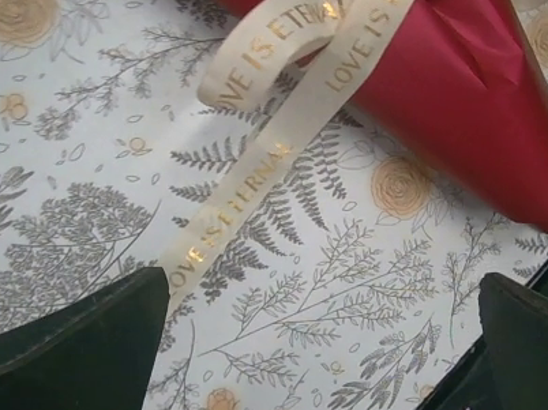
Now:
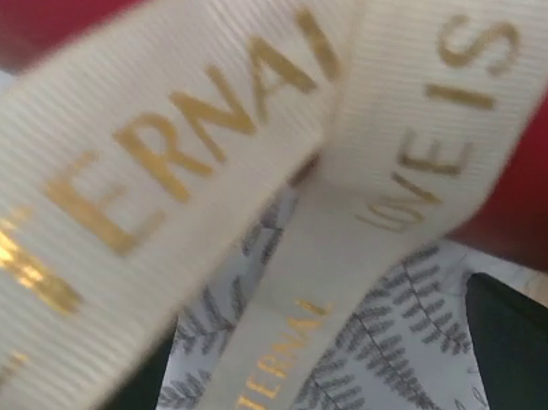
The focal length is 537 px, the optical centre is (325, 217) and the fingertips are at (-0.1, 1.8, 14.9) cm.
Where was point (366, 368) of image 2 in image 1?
[295, 197]
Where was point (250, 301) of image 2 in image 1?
[247, 148]
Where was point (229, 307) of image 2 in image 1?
[236, 150]
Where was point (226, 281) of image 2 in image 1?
[238, 137]
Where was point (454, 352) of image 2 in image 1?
[338, 197]
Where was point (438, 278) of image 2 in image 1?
[336, 157]
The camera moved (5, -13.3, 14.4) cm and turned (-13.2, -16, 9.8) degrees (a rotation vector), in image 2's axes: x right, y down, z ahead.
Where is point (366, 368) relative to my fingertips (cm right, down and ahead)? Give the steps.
Match in image 1: (295, 197)
Lens distortion: small
Corrected for the turn = (295, 197) rotated by (13.2, 16, -9.8) degrees = (434, 60)
Shift in y = 60 - 368 = -308 px
Pixels from centre = 60 - 217 = -157 px
Depth = (focal length * move down - pixels from centre * move ahead) / shift = (537 * (-13.3) - (-157) * 14.4) / (-308) = (-7142.1 - (-2260.8)) / (-308) = -4881.3 / (-308) = 15.8 cm
Right of the camera = (x - centre x) * depth / focal length = (366 - 325) * 15.8 / 537 = 1.2 cm
Down from the camera = (y - centre y) * depth / focal length = (368 - 217) * 15.8 / 537 = 4.4 cm
Offset = (right, down, depth) - fingertips = (1.2, 4.4, 15.8) - (-0.1, 1.8, 14.9) = (1.3, 2.6, 0.9) cm
Between the fingers? no
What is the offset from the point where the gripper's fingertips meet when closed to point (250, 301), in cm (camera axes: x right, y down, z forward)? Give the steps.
Match in image 1: (247, 148)
Lens distortion: small
Corrected for the turn = (247, 148) rotated by (13.2, 16, -9.8) degrees = (375, 19)
Shift in y = 19 - 301 = -282 px
Pixels from centre = 19 - 217 = -198 px
Depth = (focal length * move down - pixels from centre * move ahead) / shift = (537 * (-13.3) - (-198) * 14.4) / (-282) = (-7142.1 - (-2851.2)) / (-282) = -4290.9 / (-282) = 15.2 cm
Right of the camera = (x - centre x) * depth / focal length = (250 - 325) * 15.2 / 537 = -2.1 cm
Down from the camera = (y - centre y) * depth / focal length = (301 - 217) * 15.2 / 537 = 2.4 cm
Offset = (right, down, depth) - fingertips = (-2.1, 2.4, 15.2) - (-0.1, 1.8, 14.9) = (-2.0, 0.6, 0.3) cm
Between the fingers? maybe
